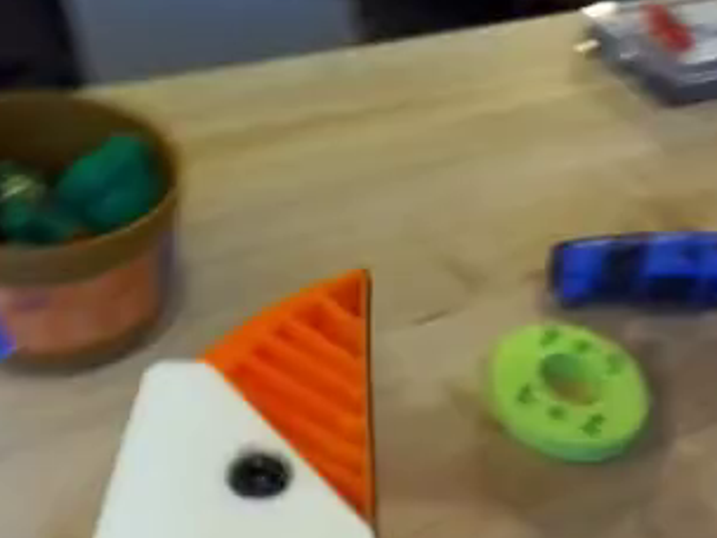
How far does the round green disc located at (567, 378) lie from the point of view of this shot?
50.0cm
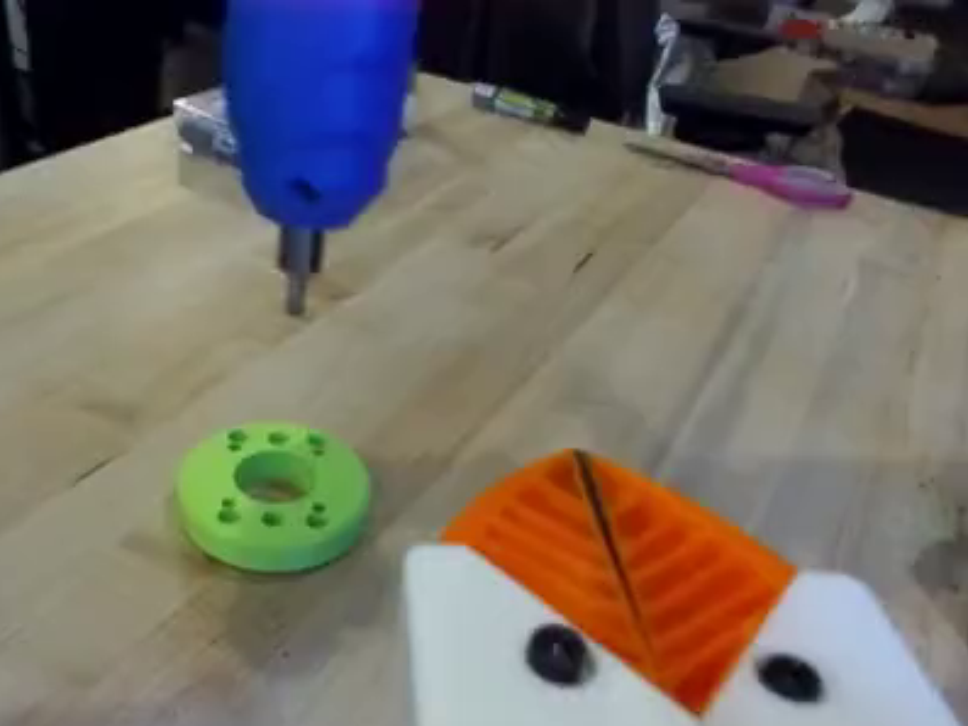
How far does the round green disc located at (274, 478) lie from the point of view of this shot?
42.9cm
